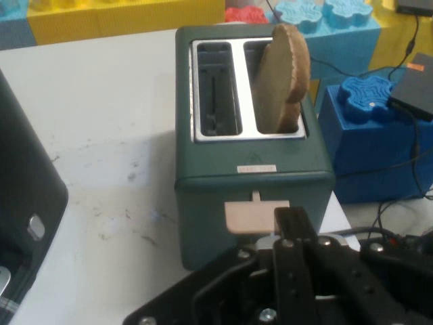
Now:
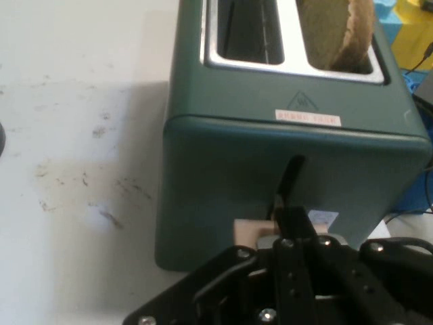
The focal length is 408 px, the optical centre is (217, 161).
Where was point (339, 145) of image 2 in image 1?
[277, 182]
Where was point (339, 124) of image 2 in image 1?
[275, 169]
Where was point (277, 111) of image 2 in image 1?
[238, 167]
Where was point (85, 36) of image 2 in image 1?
[111, 102]
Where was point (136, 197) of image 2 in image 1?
[164, 222]
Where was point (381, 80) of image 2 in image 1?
[304, 134]
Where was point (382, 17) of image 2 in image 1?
[361, 25]
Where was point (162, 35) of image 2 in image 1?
[168, 92]
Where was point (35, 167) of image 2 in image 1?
[92, 210]
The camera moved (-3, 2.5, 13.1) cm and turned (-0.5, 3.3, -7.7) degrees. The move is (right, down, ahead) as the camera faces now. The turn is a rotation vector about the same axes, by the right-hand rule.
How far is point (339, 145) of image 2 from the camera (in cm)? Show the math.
Same point in image 1: (277, 182)
Lens distortion: small
Without the rotation = (277, 182) rotated by (0.5, -3.3, 7.7) degrees = (250, 185)
Shift in x = 250 - 339 = -89 px
Pixels from centre = 250 - 217 = 33 px
Depth = (focal length · move right - pixels from centre · move ahead) / shift = (408 · (-3) - 33 · 13.1) / (-89) = (-1224 - 432.3) / (-89) = -1656.3 / (-89) = 18.6 cm
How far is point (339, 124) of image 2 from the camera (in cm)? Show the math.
Same point in image 1: (275, 169)
Lens distortion: small
Without the rotation = (275, 169) rotated by (0.5, -3.3, 7.7) degrees = (250, 171)
Shift in x = 250 - 339 = -89 px
Pixels from centre = 250 - 217 = 33 px
Depth = (focal length · move right - pixels from centre · move ahead) / shift = (408 · (-3) - 33 · 13.1) / (-89) = (-1224 - 432.3) / (-89) = -1656.3 / (-89) = 18.6 cm
